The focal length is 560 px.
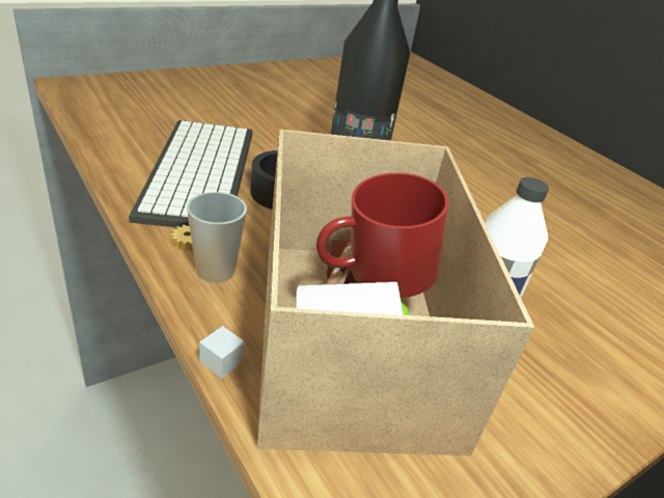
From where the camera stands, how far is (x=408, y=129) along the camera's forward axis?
3.642 ft

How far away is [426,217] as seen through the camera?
0.567 metres

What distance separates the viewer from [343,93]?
743 millimetres

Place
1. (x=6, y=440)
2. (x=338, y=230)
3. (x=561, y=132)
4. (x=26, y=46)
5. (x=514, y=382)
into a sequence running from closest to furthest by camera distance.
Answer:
(x=514, y=382) → (x=338, y=230) → (x=26, y=46) → (x=561, y=132) → (x=6, y=440)

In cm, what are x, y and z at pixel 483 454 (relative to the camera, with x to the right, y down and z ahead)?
(14.4, 19.5, 52.8)

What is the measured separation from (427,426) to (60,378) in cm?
141.6

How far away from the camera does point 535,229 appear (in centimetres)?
58.6

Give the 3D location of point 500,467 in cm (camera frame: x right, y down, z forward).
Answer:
(15.7, 20.3, 52.0)

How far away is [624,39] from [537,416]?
2.661 feet

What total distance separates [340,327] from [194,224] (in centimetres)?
27.0

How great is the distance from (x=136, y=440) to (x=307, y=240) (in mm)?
1029

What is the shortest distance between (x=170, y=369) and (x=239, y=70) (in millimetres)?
918

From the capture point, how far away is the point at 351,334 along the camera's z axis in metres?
0.419

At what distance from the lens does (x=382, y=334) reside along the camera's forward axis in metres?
0.421

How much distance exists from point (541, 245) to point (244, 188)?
446 mm

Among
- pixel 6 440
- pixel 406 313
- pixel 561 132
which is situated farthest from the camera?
pixel 6 440

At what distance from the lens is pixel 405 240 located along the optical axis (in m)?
0.494

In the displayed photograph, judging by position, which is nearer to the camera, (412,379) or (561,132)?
(412,379)

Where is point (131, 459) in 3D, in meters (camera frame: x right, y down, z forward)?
(-0.515, 0.538, 1.432)

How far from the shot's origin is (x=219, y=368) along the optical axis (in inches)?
21.65

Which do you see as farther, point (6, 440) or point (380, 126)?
point (6, 440)

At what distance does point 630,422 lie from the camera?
0.585m

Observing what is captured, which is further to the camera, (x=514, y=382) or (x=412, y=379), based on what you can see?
(x=514, y=382)
